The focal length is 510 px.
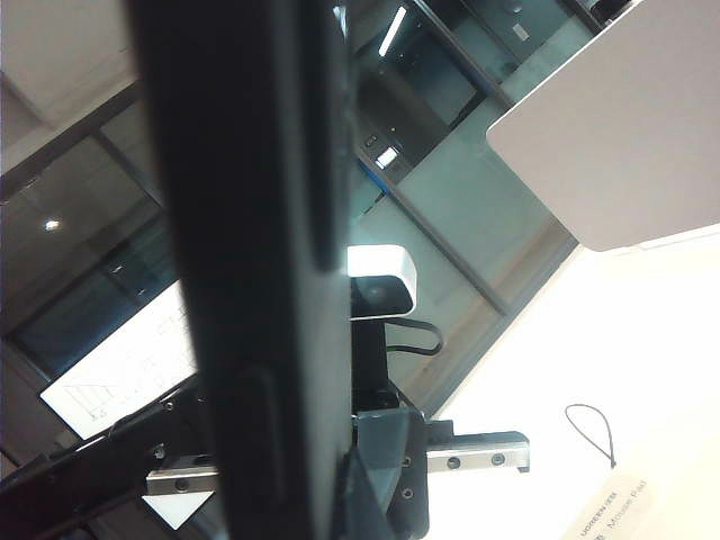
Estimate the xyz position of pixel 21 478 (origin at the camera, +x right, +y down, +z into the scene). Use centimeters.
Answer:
(-24.0, 14.6, 35.5)

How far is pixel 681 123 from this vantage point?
676mm

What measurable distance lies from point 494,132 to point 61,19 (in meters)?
2.097

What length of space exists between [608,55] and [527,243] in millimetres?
2799

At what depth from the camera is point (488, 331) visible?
3.270m

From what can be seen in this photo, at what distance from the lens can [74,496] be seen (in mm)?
351

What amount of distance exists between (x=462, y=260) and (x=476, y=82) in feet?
4.007

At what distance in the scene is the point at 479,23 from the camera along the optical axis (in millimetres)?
3498

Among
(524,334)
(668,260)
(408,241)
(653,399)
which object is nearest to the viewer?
(653,399)

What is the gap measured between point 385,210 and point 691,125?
264.7 cm

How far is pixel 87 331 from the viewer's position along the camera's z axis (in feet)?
9.806

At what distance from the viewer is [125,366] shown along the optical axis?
227.2 centimetres

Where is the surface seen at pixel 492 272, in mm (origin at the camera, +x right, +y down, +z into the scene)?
(818, 29, 3333)

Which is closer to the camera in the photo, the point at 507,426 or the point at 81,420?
the point at 507,426

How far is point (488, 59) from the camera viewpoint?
11.419 ft

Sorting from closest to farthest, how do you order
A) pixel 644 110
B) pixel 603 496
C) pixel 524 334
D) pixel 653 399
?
pixel 603 496 < pixel 653 399 < pixel 644 110 < pixel 524 334

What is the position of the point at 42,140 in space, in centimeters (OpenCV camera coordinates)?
(-157.8, -62.5, 249.9)

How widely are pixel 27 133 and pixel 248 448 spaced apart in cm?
298.6

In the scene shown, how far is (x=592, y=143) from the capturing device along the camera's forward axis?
0.816m

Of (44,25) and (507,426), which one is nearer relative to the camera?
(507,426)

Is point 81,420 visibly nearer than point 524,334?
No

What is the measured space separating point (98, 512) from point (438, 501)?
0.536 metres

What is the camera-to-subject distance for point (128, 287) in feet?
9.985
